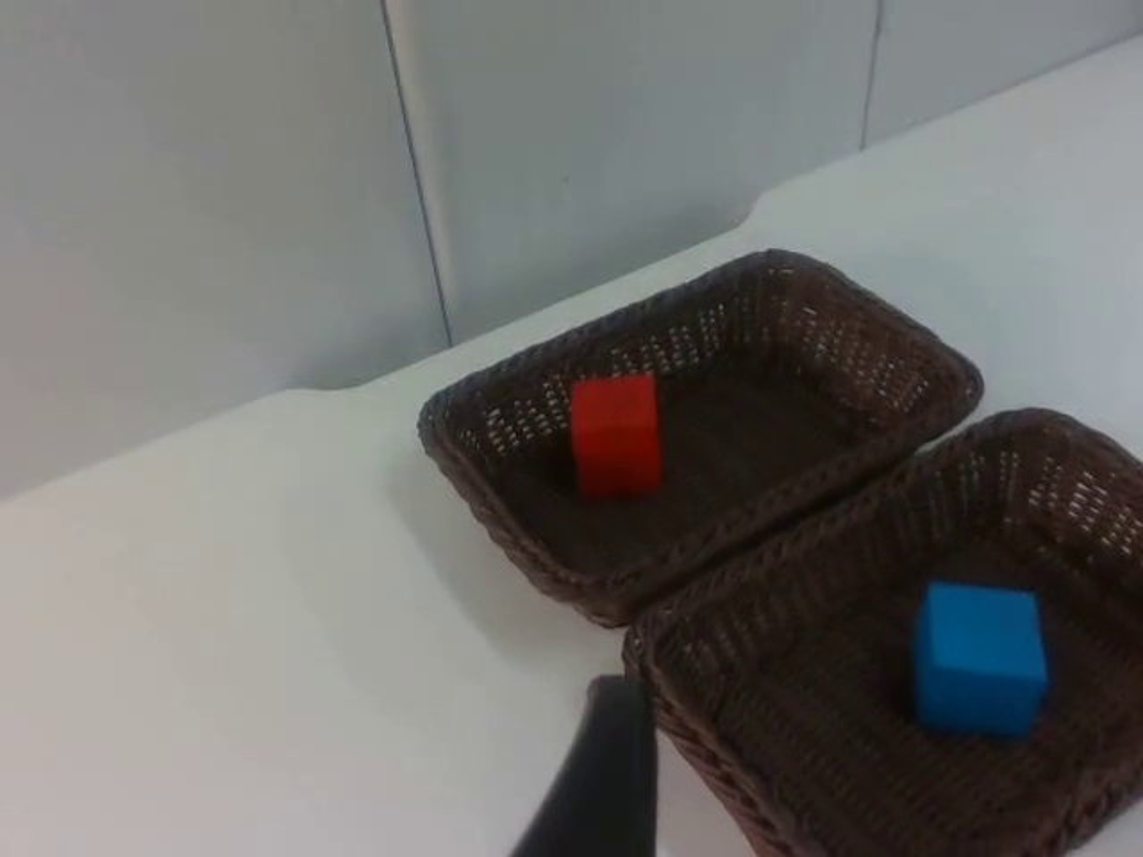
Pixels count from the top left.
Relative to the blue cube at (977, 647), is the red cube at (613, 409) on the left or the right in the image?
left
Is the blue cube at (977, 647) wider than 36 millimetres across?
yep
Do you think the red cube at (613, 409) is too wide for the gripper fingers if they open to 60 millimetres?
nope
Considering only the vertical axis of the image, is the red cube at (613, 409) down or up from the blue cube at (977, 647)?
up
